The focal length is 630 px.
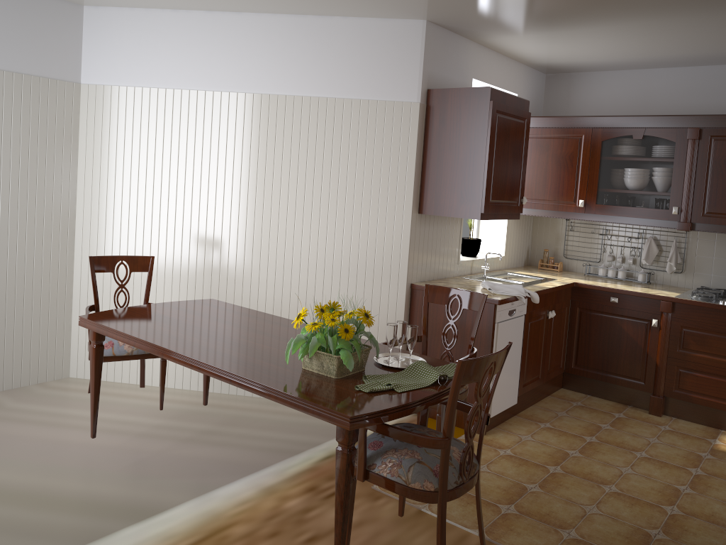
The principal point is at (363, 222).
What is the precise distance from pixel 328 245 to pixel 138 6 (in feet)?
6.35

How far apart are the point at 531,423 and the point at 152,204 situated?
2.79 m

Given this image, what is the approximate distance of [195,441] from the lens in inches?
132

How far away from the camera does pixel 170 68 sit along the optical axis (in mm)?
4024

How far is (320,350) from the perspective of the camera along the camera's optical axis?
2257 millimetres

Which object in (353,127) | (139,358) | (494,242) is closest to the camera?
(139,358)

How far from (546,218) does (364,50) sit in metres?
2.35

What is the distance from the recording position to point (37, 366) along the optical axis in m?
4.03

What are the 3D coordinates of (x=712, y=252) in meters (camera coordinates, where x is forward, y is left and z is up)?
(4.55, -2.54, -0.22)

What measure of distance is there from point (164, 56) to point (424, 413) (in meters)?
2.88

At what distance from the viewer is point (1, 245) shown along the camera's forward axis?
380 cm

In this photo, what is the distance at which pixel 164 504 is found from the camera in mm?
2703

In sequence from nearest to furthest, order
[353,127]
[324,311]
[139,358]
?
1. [324,311]
2. [139,358]
3. [353,127]

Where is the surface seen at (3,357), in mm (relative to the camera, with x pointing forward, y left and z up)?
(3863, 2218, -831)

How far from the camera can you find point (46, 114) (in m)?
3.93

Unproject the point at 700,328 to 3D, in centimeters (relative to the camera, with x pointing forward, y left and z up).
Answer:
(408, -220, -69)

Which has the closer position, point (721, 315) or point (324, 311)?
point (324, 311)

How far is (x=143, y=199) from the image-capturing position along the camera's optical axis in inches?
161

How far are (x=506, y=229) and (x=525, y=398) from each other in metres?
1.39

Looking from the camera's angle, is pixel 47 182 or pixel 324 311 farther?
pixel 47 182

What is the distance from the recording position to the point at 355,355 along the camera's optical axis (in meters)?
2.20

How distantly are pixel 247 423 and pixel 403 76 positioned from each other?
2270 mm

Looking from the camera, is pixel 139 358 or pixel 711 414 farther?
pixel 711 414
